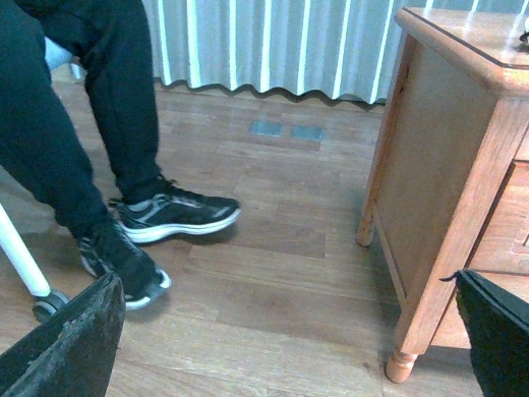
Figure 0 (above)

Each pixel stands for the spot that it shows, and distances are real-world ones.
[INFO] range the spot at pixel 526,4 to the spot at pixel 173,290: 152 centimetres
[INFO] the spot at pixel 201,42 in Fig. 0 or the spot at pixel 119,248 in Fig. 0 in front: the spot at pixel 119,248 in Fig. 0
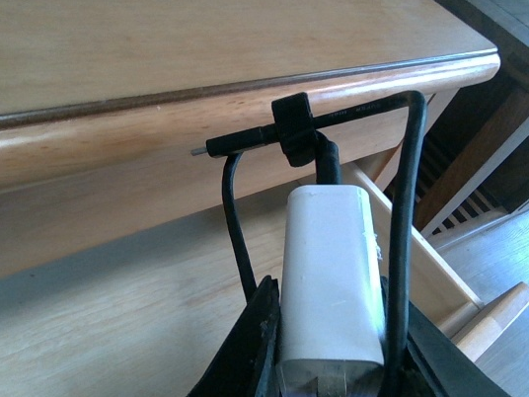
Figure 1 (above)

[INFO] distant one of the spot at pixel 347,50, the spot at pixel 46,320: the spot at pixel 46,320
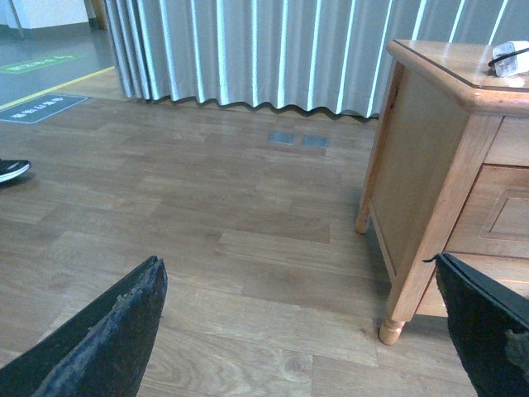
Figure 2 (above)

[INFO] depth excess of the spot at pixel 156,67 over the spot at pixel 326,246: 91 centimetres
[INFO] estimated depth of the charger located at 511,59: 39 centimetres
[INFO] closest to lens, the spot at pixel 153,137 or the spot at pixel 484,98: the spot at pixel 484,98
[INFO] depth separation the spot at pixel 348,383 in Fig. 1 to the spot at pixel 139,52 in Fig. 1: 8 centimetres
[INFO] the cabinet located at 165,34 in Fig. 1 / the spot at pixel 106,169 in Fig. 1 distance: 7 centimetres
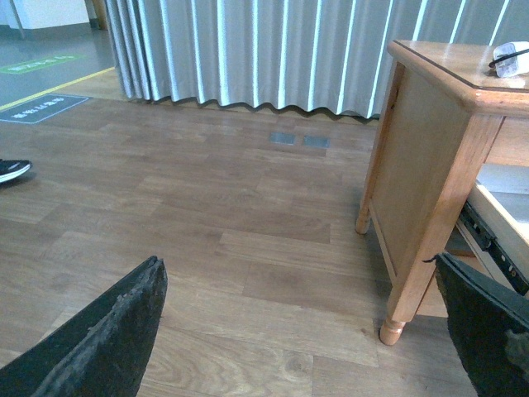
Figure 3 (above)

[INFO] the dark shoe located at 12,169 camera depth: 110 centimetres
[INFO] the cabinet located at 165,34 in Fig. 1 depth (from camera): 18 centimetres
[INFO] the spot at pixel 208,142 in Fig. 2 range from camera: 149 centimetres
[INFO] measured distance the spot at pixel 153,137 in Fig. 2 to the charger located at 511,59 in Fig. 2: 138 centimetres
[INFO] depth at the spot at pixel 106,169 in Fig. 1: 16 centimetres
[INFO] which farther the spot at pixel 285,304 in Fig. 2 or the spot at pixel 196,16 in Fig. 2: the spot at pixel 196,16 in Fig. 2
